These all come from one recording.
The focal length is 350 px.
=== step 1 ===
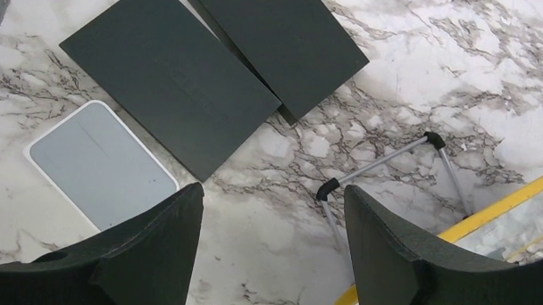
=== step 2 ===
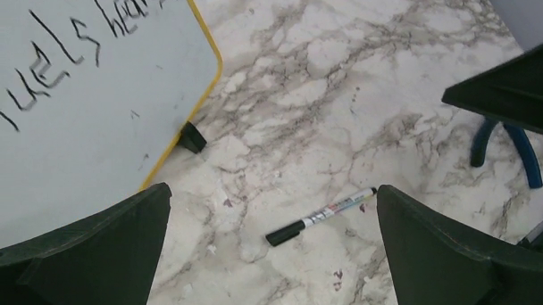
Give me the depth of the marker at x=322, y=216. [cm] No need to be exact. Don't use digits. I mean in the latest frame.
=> thirty-eight centimetres
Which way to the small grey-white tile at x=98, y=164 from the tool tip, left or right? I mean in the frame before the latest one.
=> left
